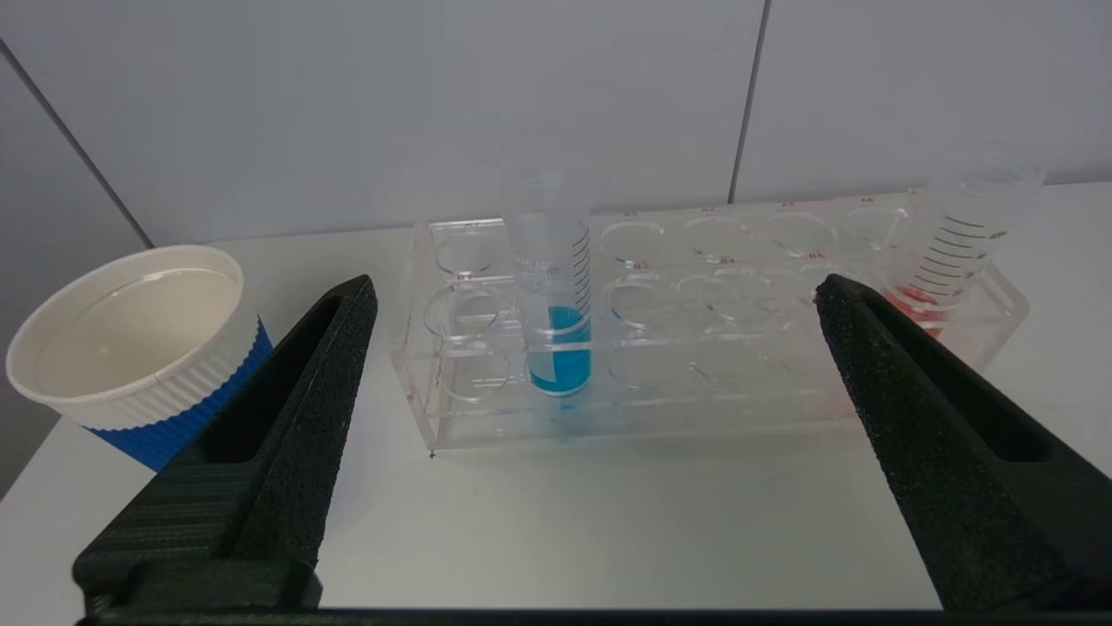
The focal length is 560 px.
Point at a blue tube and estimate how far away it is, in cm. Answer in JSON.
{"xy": [552, 288], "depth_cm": 20.1}
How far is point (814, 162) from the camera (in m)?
0.368
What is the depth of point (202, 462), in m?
0.073
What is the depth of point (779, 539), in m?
0.243
